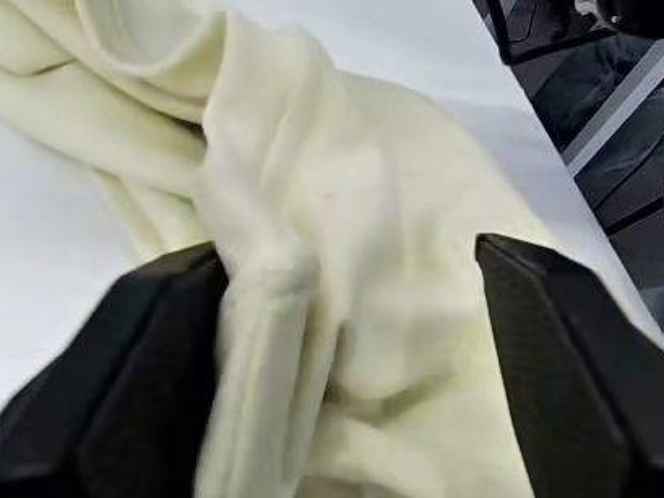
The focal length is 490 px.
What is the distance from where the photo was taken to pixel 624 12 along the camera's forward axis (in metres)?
0.17

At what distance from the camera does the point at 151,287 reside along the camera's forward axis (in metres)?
0.07

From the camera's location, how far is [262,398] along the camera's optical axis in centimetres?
6.9

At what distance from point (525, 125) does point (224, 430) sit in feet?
0.83

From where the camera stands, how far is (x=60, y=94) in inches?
5.95

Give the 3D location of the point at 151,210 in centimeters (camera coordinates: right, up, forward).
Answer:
(-4.9, 1.1, 14.3)

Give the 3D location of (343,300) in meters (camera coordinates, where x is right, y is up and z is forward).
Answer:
(0.002, -0.010, 0.092)

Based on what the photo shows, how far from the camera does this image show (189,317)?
68 mm

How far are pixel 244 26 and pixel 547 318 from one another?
0.11 m

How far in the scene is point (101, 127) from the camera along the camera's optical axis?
0.15 m

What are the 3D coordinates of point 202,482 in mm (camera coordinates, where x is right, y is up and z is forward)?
(-16, -30, 67)

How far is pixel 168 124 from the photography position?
0.492 ft

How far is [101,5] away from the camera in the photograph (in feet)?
0.46

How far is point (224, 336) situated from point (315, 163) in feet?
0.18

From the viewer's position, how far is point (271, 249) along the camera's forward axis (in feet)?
0.25
